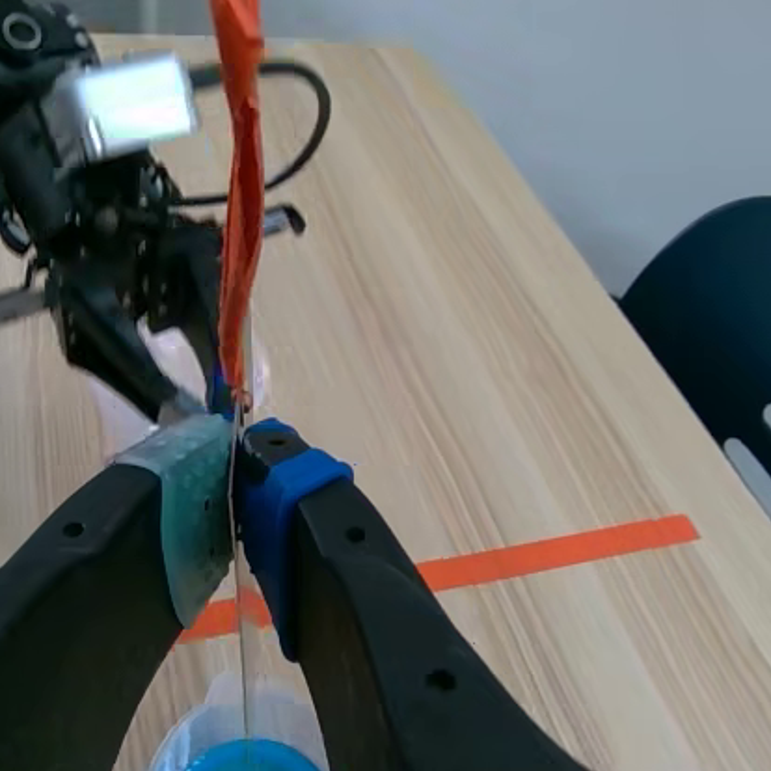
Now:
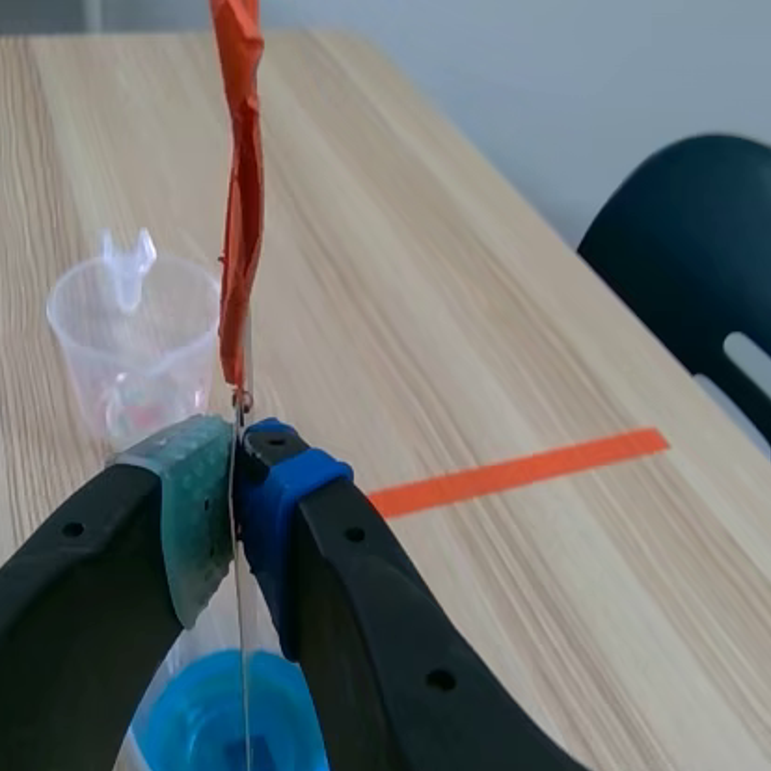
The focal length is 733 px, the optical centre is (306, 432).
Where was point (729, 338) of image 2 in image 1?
[768, 407]
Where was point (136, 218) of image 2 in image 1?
hidden
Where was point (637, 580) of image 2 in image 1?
[654, 679]
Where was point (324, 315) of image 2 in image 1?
[363, 368]
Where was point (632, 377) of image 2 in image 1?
[667, 456]
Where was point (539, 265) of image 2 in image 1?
[583, 325]
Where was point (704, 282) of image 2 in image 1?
[750, 347]
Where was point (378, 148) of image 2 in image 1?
[430, 182]
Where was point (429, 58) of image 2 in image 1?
[488, 77]
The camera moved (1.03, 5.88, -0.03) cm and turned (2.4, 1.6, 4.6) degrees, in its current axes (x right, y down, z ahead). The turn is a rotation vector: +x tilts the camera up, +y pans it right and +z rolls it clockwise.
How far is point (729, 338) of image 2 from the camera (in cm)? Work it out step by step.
In image 1: (768, 407)
Lens distortion: too large to triangulate
Depth: about 66.9 cm
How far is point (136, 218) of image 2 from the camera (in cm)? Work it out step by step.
In image 1: hidden, so can't triangulate
Depth: about 59.2 cm
